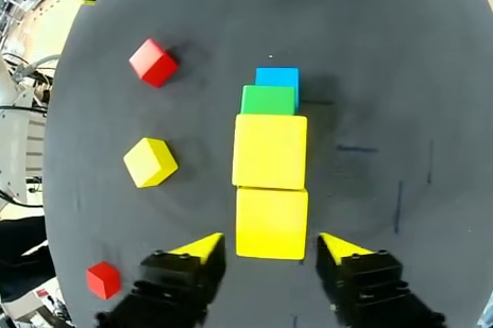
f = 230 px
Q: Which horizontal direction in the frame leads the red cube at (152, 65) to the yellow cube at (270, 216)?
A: right
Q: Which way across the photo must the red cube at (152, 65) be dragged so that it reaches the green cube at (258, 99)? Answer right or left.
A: right
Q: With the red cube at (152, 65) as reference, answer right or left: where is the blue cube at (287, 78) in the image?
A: right
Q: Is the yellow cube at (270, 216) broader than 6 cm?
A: No
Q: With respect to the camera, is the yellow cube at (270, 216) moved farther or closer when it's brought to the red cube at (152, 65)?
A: farther
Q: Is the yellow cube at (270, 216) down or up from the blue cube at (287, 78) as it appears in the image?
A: down
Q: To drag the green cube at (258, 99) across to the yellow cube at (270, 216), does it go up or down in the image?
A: down
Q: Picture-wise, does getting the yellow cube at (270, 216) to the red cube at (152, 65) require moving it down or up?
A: up
